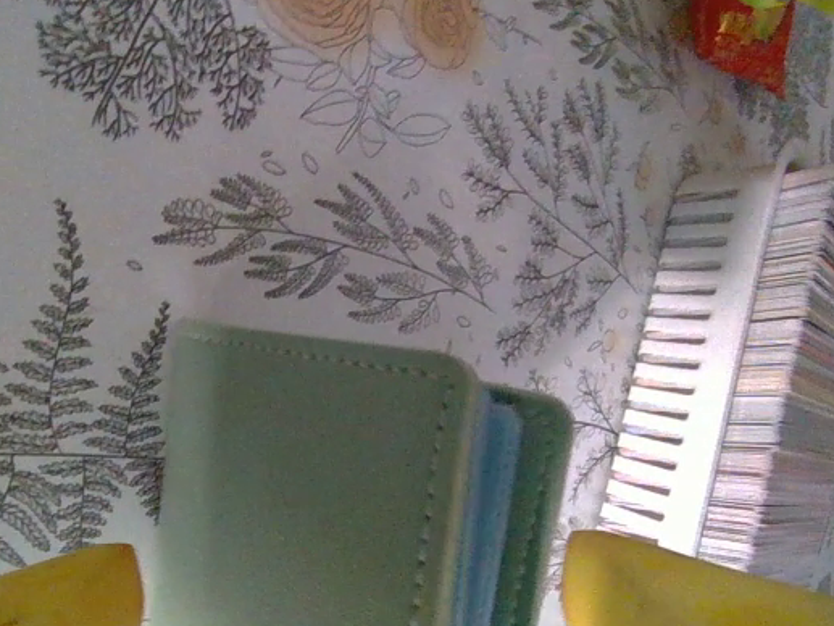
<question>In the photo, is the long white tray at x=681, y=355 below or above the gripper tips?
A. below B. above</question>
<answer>B. above</answer>
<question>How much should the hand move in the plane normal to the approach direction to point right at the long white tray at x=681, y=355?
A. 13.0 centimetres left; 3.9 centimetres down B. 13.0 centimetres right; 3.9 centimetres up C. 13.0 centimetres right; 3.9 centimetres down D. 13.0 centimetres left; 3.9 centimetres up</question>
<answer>C. 13.0 centimetres right; 3.9 centimetres down</answer>
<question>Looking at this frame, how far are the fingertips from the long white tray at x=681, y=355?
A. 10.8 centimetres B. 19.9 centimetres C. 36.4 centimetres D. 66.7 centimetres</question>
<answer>B. 19.9 centimetres</answer>
